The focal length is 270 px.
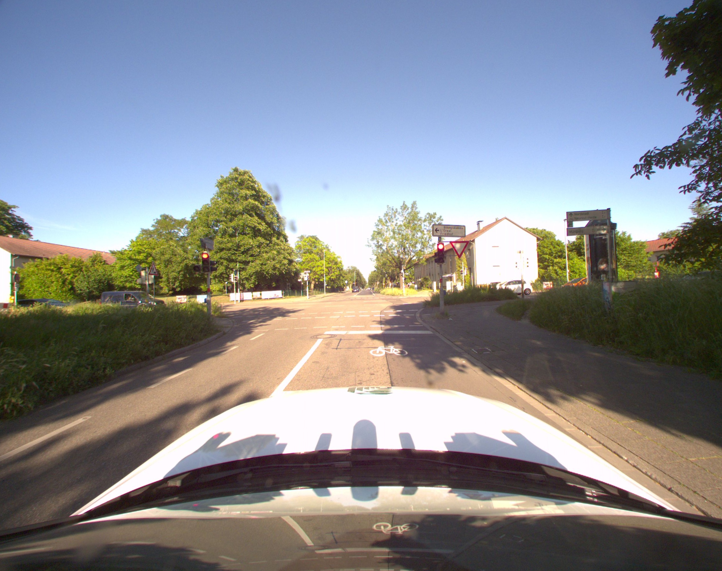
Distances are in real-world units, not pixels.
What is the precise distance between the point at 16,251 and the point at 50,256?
4148mm

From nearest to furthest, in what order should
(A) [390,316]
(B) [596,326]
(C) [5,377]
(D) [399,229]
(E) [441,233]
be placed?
(C) [5,377] → (B) [596,326] → (E) [441,233] → (A) [390,316] → (D) [399,229]

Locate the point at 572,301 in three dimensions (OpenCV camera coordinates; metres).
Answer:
(5.59, 0.48, 7.32)

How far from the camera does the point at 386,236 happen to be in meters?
37.6

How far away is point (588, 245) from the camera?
57.8ft

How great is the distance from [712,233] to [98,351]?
13.6 metres

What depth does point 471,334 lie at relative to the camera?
758 centimetres

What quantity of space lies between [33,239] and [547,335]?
267ft

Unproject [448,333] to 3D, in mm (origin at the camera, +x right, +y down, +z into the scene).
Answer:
(2456, 1453, 8077)

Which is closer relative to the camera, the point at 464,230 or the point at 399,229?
the point at 464,230

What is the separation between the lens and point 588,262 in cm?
1768

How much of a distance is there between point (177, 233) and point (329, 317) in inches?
1928

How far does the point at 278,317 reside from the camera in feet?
44.9

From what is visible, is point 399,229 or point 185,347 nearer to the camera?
point 185,347

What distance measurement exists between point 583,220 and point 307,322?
31.8ft

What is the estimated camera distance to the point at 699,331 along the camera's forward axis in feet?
15.1

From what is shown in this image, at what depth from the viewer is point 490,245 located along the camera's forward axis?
38.3m

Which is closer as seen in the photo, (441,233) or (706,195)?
(706,195)

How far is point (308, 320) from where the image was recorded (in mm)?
12209

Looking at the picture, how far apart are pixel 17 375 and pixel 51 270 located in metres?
43.5

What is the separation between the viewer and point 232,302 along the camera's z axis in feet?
105

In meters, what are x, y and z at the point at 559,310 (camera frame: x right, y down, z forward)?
(5.32, 0.72, 7.44)

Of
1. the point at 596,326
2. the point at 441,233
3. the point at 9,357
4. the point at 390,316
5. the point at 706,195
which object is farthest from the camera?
the point at 390,316
